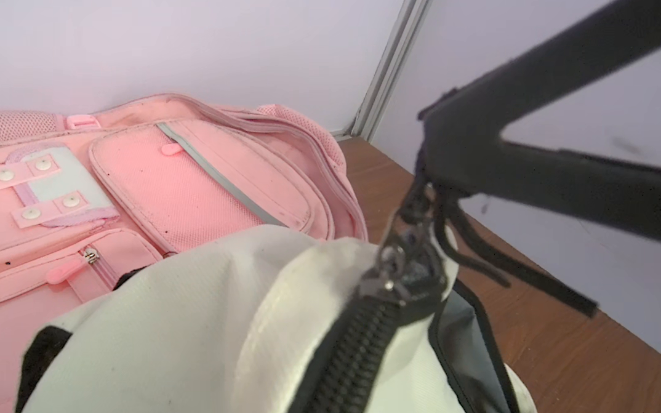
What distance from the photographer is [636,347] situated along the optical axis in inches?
22.24

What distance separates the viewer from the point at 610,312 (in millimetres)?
610

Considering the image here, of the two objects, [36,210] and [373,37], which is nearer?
[36,210]

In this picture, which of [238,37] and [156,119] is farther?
[238,37]

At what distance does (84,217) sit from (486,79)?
289mm

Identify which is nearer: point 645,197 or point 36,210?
point 645,197

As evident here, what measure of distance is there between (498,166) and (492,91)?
14 mm

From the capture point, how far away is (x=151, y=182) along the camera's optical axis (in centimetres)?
32.8

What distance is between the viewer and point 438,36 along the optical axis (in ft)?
2.216

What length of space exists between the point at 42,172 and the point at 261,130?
20.9 cm

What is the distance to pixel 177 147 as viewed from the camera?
370 millimetres

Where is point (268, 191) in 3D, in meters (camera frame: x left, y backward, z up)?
(0.057, -0.363, 0.012)

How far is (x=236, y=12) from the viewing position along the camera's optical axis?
0.478m

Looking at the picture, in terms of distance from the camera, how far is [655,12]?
85 mm

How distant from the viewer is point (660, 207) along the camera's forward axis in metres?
0.085

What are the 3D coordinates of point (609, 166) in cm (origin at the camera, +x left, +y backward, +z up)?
(-4.8, -8.8, 0.7)

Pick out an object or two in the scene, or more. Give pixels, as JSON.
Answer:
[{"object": "slider", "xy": [388, 280]}]

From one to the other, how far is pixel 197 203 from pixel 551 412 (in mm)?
375
